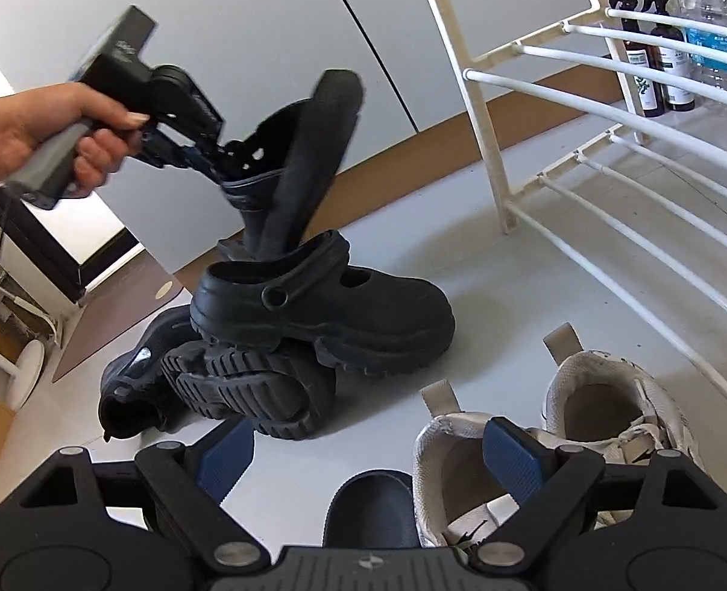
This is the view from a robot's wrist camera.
Q: Need depth of the spot at 101,281 from the camera. Roughly is fine.
A: about 52 inches
Q: Tell me the distance between the camera and the spot at 365,300. Roughly is fine.
A: about 16 inches
Q: Can you see whether the spot at 327,503 or the spot at 381,158 is farther from the camera?
A: the spot at 381,158
Q: Determine whether the spot at 486,340 or the spot at 398,70 is closer to the camera.
A: the spot at 486,340
Q: Is the spot at 284,283 less than 11 inches out from the lens? Answer yes or no.
A: no
Q: The spot at 327,503 from the spot at 365,300, distance? Roughly is fine.
A: about 8 inches
Q: what's the real distance the spot at 101,281 to the spot at 398,70
Roughly is fine.
A: about 48 inches
